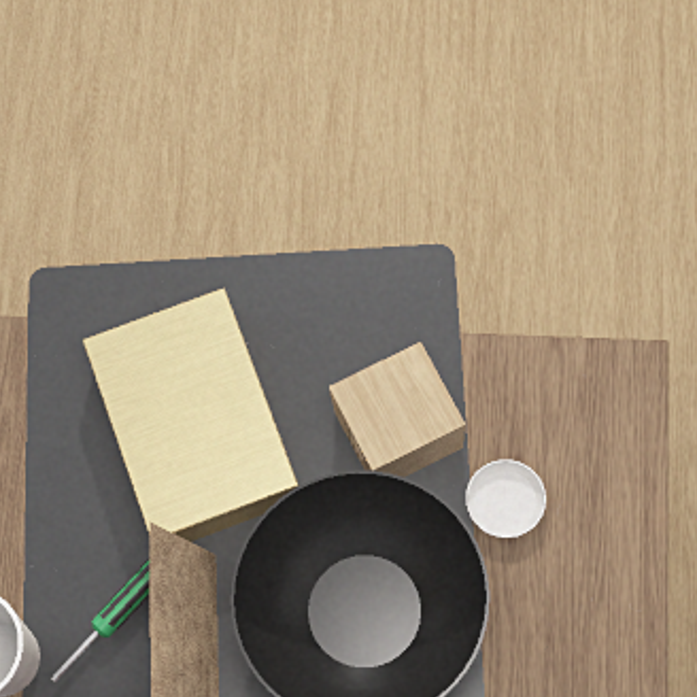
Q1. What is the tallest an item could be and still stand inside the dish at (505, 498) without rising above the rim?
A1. 0.9cm

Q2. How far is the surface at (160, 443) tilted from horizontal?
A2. 0 degrees

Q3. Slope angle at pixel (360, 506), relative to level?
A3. 53 degrees

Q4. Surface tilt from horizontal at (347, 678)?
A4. 36 degrees

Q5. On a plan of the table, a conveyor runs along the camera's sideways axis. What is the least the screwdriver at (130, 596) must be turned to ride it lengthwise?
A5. 48 degrees

